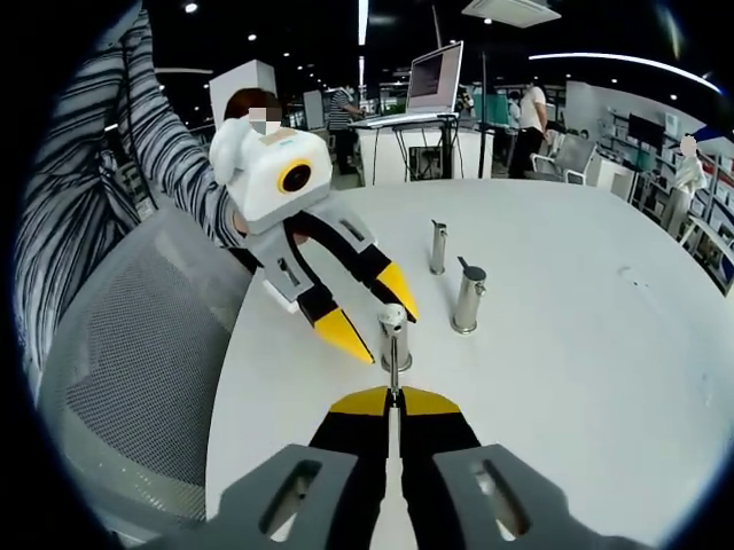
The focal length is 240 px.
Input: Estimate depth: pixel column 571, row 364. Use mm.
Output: 169 millimeters
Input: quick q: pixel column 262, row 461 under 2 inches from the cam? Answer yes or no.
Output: No
